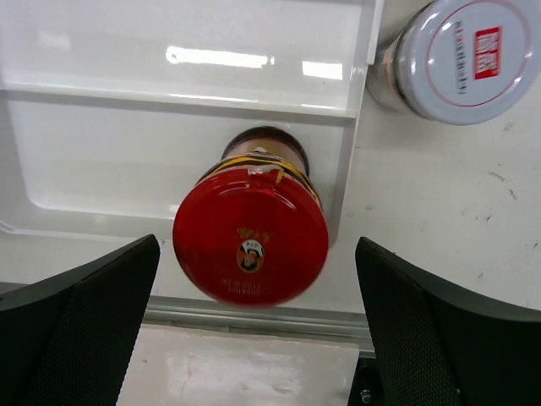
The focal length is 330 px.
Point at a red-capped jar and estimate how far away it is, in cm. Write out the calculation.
Position in the image: (250, 234)
Edge pixels: (173, 243), (318, 200)
Size in the image = √((318 - 173)² + (243 - 200)²) = 151 px
Real size ≈ 6.2 cm
Distance = focal length × real size / size in the image = 330 × 6.2 / 151 = 13.5 cm
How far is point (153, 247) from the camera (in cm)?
14.5
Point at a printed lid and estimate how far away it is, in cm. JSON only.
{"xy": [470, 61], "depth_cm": 14.7}
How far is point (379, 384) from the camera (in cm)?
33.6
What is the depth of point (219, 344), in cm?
33.0
